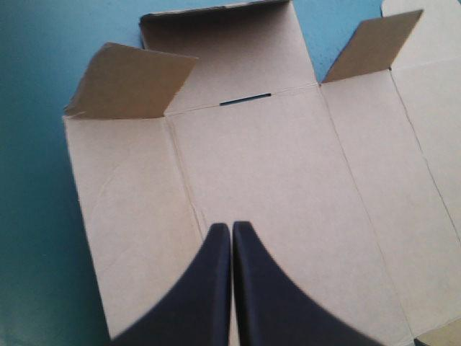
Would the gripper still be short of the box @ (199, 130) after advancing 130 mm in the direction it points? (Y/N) Y.
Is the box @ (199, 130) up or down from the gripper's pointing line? Down.
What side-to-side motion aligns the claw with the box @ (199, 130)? 2.9 cm to the left.
